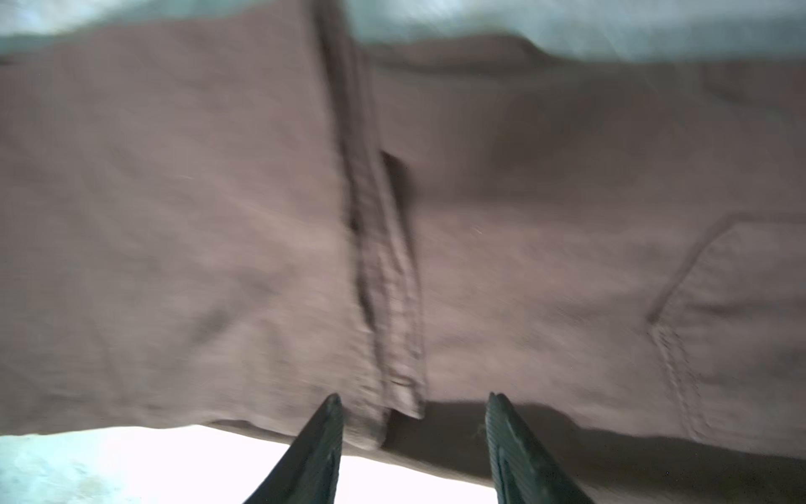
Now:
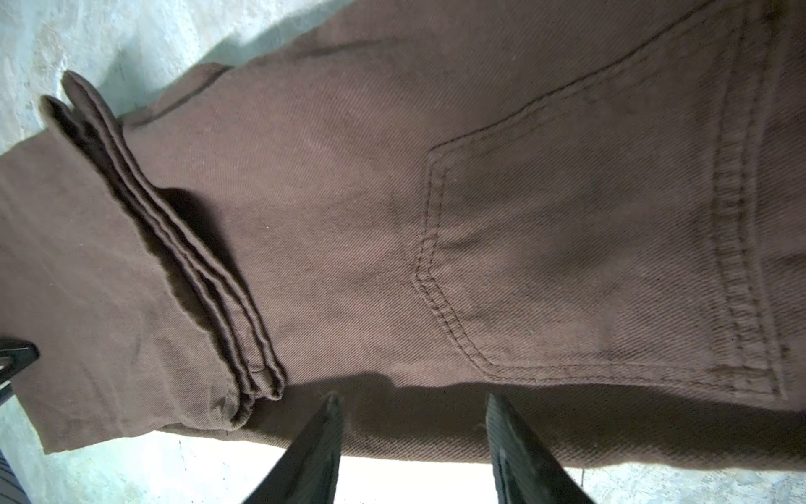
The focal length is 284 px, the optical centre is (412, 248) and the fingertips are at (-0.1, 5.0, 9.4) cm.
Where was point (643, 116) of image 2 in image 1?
out of view
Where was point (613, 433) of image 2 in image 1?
out of view
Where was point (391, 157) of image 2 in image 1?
[680, 209]
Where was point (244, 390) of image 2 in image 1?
[385, 403]
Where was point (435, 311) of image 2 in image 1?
[671, 366]
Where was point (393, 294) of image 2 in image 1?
[621, 339]
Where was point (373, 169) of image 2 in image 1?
[650, 213]
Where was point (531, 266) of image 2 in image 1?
[783, 348]
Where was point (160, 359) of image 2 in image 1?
[255, 345]
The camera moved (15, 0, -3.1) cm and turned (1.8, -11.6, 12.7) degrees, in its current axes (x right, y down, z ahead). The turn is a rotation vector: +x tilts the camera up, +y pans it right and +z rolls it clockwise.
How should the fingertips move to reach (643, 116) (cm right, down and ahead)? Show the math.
In image 1: out of view, so can't triangulate
Depth by eye ≈ 10.3 cm
Right of the camera ≈ 8.4 cm
Down from the camera ≈ -4.5 cm
From the fingertips = (right, down, depth) - fingertips = (8.4, -4.5, 10.3) - (-0.1, 5.0, 9.4) = (8.5, -9.5, 0.9) cm
Between the fingers? no
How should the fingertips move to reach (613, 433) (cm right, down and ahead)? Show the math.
In image 1: out of view, so can't triangulate
Depth by eye ≈ 12.0 cm
Right of the camera ≈ 8.5 cm
Down from the camera ≈ 7.4 cm
From the fingertips = (right, down, depth) - fingertips = (8.5, 7.4, 12.0) - (-0.1, 5.0, 9.4) = (8.6, 2.4, 2.6) cm
Between the fingers? no
